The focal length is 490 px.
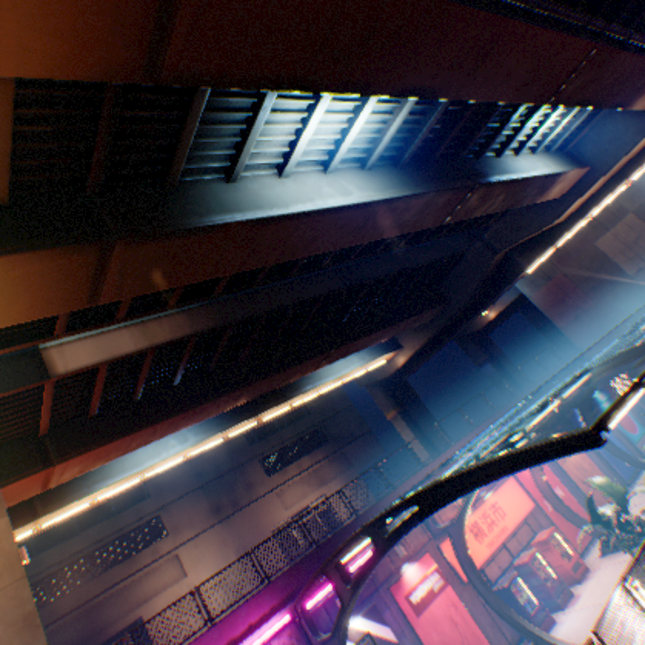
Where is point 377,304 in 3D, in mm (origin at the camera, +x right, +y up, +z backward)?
(3126, 1290, -29981)

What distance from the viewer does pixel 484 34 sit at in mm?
10773

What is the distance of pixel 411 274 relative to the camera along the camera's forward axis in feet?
98.4

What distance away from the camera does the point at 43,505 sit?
2038cm

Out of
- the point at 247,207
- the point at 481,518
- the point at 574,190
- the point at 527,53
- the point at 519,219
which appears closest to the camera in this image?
the point at 247,207

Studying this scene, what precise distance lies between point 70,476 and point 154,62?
16692 mm

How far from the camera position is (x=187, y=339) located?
1866cm

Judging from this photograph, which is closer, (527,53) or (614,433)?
(527,53)

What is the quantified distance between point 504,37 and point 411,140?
471 cm

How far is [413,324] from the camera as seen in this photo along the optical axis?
32.9m

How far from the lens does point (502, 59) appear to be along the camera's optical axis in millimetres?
12147

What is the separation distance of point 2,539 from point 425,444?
3181 centimetres

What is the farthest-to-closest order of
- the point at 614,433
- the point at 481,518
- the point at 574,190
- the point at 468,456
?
the point at 614,433 → the point at 574,190 → the point at 481,518 → the point at 468,456

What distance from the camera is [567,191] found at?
88.7 ft

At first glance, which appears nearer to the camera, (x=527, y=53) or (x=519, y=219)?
(x=527, y=53)

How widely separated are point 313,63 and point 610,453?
30285 mm

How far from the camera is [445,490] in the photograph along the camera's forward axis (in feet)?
39.6

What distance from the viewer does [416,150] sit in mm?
16921

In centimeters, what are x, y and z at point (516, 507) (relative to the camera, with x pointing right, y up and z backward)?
(906, -860, -2636)

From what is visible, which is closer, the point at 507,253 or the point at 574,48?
the point at 574,48

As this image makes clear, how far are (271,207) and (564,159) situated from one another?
19598 millimetres

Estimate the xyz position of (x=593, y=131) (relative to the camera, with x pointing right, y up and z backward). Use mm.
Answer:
(13316, 9676, -25434)

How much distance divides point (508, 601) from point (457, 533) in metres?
3.62
